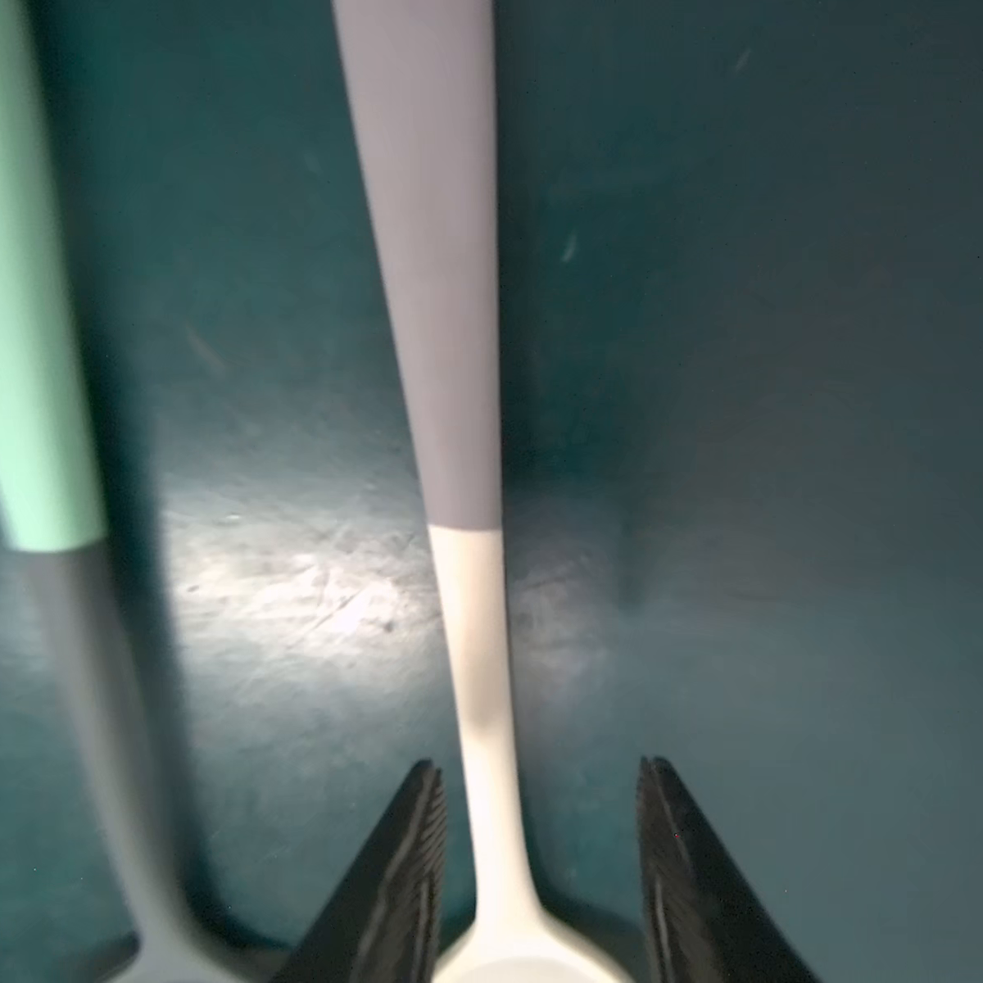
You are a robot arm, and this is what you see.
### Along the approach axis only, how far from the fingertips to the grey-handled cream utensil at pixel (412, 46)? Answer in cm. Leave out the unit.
3

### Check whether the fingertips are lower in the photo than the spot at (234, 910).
no

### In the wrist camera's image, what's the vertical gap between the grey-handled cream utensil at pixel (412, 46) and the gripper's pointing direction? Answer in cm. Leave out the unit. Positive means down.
-10

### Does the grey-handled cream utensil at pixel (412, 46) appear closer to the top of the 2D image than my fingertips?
yes

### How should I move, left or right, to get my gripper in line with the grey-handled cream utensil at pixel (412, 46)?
left

